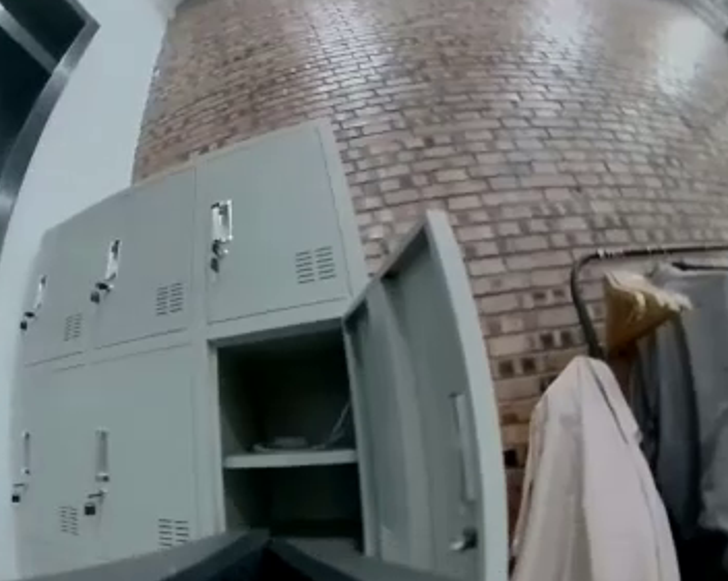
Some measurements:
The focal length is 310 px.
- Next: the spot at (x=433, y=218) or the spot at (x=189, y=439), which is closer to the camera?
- That would be the spot at (x=433, y=218).
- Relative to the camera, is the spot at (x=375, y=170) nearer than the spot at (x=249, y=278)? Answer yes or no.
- No.
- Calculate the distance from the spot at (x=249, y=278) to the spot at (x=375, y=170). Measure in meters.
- Looks like 0.800 m.
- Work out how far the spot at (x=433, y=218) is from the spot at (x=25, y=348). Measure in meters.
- Somewhere around 0.955 m.
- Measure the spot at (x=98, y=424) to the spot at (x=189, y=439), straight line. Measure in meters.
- 0.227 m
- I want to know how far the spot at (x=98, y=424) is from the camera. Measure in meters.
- Roughly 0.416 m from the viewpoint.
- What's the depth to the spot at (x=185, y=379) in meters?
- Estimated at 0.456 m.
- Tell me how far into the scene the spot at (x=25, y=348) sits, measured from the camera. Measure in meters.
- Close to 0.494 m.
